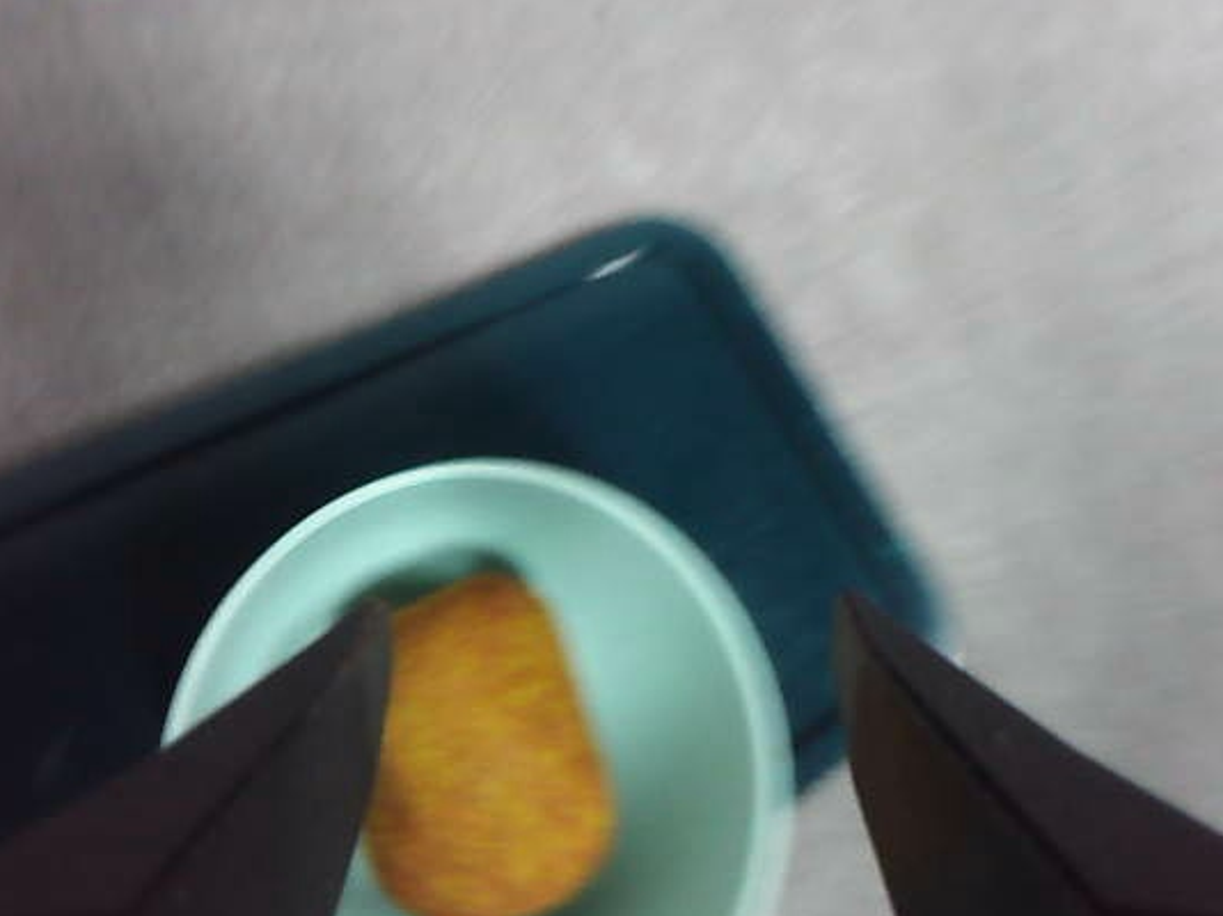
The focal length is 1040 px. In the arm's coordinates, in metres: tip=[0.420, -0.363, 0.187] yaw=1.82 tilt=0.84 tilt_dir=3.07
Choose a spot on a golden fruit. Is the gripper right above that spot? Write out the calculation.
Golden fruit: pixel (486, 745)
Spot straight below the gripper: (453, 730)
Error right in the picture ≈ 0.007 m
Error up in the picture ≈ -0.002 m
Picture right, in the arm's axes = (cos(yaw), sin(yaw)) = (cos(1.82), sin(1.82)) = (-0.247, 0.969)
Picture up, in the arm's axes = (-sin(yaw), cos(yaw)) = (-0.969, -0.247)
Move = error right * picture right + error up * picture up = 0.007 * (-0.247, 0.969) + (-0.002) * (-0.969, -0.247) = (0.000, 0.007) m
Goal = tip + move = (0.420, -0.363) + (0.000, 0.007) = (0.420, -0.356) m
Distance to move = sqrt(0.000^2 + 0.007^2) = 0.007 m
Lined up (within 0.02 m)? 0.007 < 0.02, so yes
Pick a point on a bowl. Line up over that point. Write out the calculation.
Bowl: pixel (722, 637)
Spot straight below the gripper: (453, 730)
Error right in the picture ≈ 0.057 m
Error up in the picture ≈ 0.021 m
Picture right, in the arm's axes = (cos(yaw), sin(yaw)) = (cos(1.82), sin(1.82)) = (-0.247, 0.969)
Picture up, in the arm's axes = (-sin(yaw), cos(yaw)) = (-0.969, -0.247)
Move = error right * picture right + error up * picture up = 0.057 * (-0.247, 0.969) + 0.021 * (-0.969, -0.247) = (-0.034, 0.050) m
Goal = tip + move = (0.420, -0.363) + (-0.034, 0.050) = (0.386, -0.313) m
Distance to move = sqrt((-0.034)^2 + 0.050^2) = 0.060 m
Lined up before moving (within 0.02 m)? 0.060 >= 0.02, so no
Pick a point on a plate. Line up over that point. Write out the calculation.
Plate: pixel (736, 378)
Spot straight below the gripper: (453, 730)
Error right in the picture ≈ 0.085 m
Error up in the picture ≈ 0.107 m
Picture right, in the arm's axes = (cos(yaw), sin(yaw)) = (cos(1.82), sin(1.82)) = (-0.247, 0.969)
Picture up, in the arm's axes = (-sin(yaw), cos(yaw)) = (-0.969, -0.247)
Move = error right * picture right + error up * picture up = 0.085 * (-0.247, 0.969) + 0.107 * (-0.969, -0.247) = (-0.125, 0.056) m
Goal = tip + move = (0.420, -0.363) + (-0.125, 0.056) = (0.295, -0.307) m
Distance to move = sqrt((-0.125)^2 + 0.056^2) = 0.137 m
Lined up before moving (within 0.02 m)? 0.137 >= 0.02, so no
